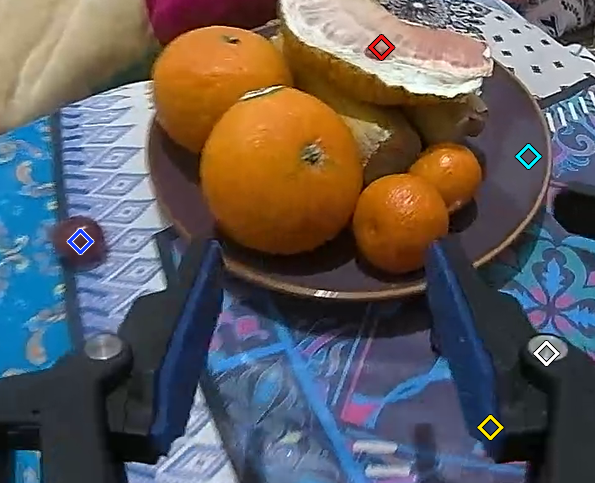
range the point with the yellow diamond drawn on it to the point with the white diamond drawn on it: 1.5 cm
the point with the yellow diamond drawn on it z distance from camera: 6.9 cm
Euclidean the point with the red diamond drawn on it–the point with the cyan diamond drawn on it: 8.9 cm
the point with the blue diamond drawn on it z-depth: 21.4 cm
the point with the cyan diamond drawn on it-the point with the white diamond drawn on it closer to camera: The point with the white diamond drawn on it
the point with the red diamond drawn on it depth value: 20.1 cm
